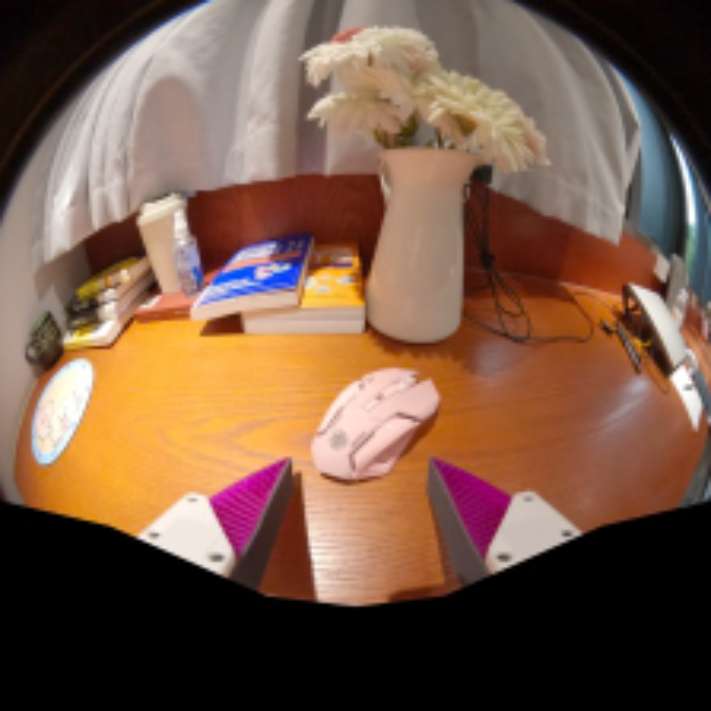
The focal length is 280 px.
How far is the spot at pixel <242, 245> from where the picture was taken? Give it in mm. That's 454 mm.
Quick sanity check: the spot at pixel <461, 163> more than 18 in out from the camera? no
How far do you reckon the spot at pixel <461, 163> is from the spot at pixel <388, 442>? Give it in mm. Approximately 244 mm.
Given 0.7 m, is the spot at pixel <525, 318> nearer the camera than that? yes
